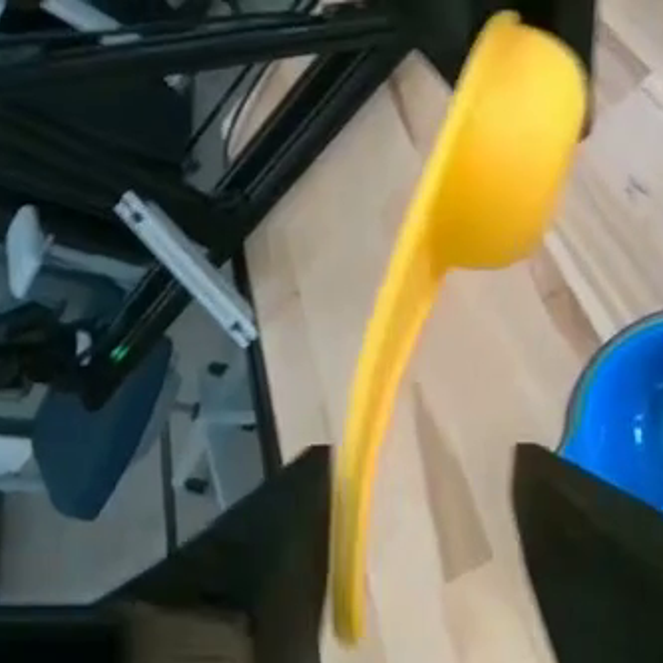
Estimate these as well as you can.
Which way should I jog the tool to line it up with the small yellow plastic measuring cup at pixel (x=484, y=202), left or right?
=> Looks like right.
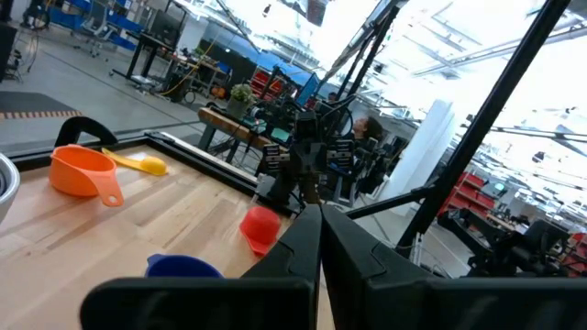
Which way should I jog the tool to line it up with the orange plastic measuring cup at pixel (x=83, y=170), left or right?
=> Looks like left.
